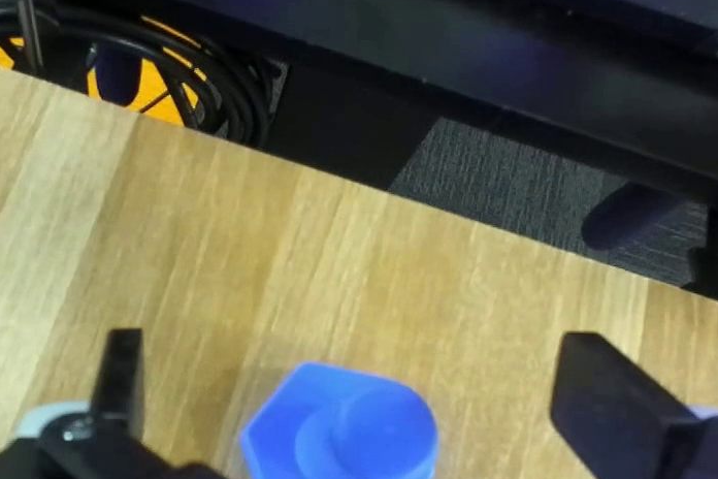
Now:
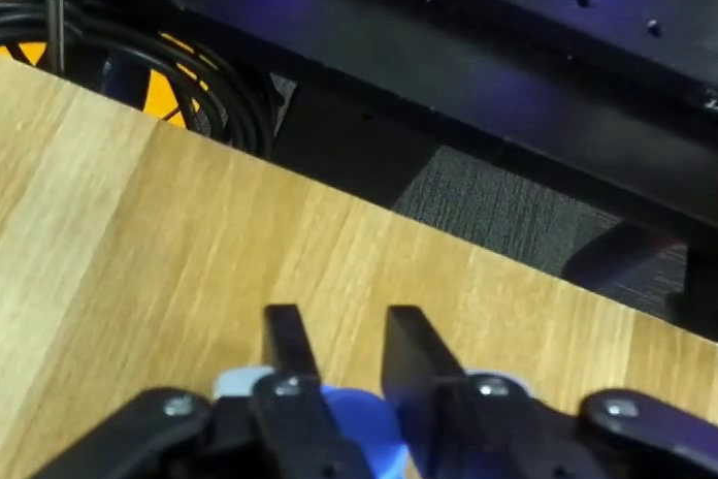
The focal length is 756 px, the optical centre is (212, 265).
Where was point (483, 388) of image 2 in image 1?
on the gripper
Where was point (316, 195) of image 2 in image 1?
[306, 182]
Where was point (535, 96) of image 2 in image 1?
[535, 58]
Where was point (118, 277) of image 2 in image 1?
[106, 282]
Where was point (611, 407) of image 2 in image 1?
on the gripper
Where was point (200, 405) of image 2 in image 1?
on the gripper
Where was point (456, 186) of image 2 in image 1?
[477, 135]
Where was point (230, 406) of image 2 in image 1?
on the gripper
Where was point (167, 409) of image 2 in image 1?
on the gripper
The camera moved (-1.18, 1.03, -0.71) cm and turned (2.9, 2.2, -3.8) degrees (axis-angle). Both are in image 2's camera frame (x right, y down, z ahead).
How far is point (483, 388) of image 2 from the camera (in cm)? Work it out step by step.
Same point in image 1: it moves with the camera, so can't triangulate
Estimated depth ≈ 12.7 cm
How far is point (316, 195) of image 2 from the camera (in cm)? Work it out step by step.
Same point in image 1: (306, 182)
Lens distortion: small
With the camera's turn undone = (306, 182) rotated by (-2.9, -2.2, 3.8) degrees = (280, 226)
Shift in x = 280 - 316 = -36 px
Pixels from centre = 280 - 212 = 68 px
Depth = (focal length · move right - pixels from centre · move ahead) / shift = (756 · (-1.18) - 68 · (-0.71)) / (-36) = (-892.08 - (-48.28)) / (-36) = -843.8 / (-36) = 23.4 cm
